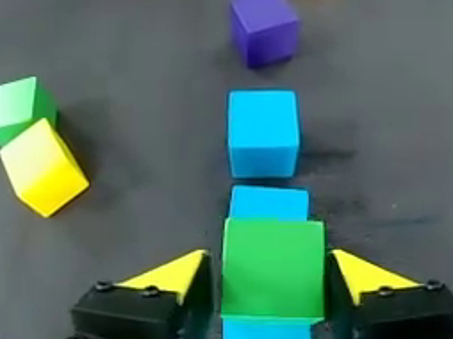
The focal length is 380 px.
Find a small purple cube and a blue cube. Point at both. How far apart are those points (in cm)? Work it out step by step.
Small purple cube: at (264, 20), depth ≈ 20.0 cm
Blue cube: at (261, 115), depth ≈ 16.5 cm
Offset across the image ≈ 5.2 cm
Depth offset = 20.0 - 16.5 = 3.5 cm
Distance = √(offset across the image² + depth offset²) = √(5.2² + 3.5²) = 6.3 cm
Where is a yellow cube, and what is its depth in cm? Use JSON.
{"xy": [43, 172], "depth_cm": 14.1}
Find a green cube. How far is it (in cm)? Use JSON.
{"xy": [273, 257], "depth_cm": 10.6}
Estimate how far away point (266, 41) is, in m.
0.206
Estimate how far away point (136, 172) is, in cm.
17.7
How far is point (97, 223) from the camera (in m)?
0.160
